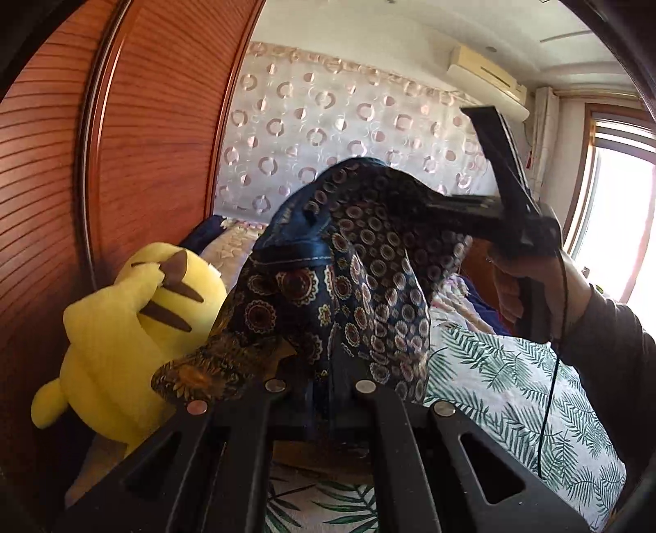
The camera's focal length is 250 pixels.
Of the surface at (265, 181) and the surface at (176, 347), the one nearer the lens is the surface at (176, 347).
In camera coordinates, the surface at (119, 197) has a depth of 44 centimeters.
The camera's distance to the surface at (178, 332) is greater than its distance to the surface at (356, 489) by 19 centimeters.
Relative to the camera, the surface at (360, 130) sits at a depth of 165 centimeters.
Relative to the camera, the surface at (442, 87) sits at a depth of 144 centimeters.
